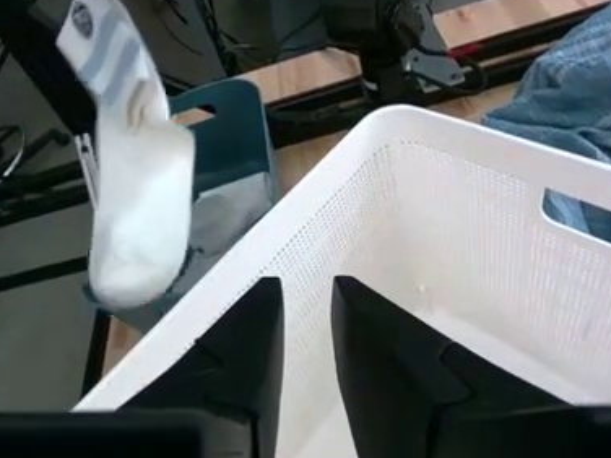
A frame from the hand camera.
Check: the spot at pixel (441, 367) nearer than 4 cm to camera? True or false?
False
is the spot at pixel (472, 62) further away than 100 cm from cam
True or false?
False
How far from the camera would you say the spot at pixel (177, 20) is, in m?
1.706 m
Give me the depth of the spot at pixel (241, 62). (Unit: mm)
1791 mm
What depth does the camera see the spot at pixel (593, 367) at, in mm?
355 mm
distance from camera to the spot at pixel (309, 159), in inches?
25.0 in
